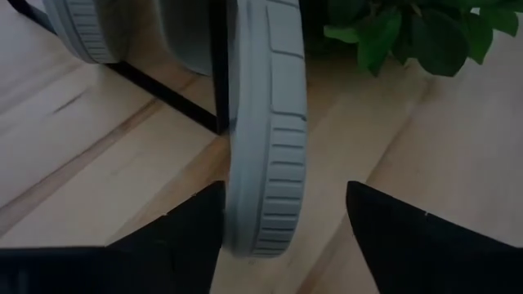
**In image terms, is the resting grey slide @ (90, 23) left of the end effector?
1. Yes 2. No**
1

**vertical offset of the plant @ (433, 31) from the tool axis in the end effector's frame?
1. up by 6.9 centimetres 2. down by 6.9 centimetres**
1

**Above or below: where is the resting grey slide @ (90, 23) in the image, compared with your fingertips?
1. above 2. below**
1

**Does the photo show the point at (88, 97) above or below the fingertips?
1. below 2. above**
2

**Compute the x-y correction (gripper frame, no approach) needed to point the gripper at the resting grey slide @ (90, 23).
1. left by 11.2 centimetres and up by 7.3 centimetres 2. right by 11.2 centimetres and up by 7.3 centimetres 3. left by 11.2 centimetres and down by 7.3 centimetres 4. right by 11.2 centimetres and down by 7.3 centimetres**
1

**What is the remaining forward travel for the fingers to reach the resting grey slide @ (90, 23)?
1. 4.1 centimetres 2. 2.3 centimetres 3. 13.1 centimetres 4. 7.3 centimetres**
4

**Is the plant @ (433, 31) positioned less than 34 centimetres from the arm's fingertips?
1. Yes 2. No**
1

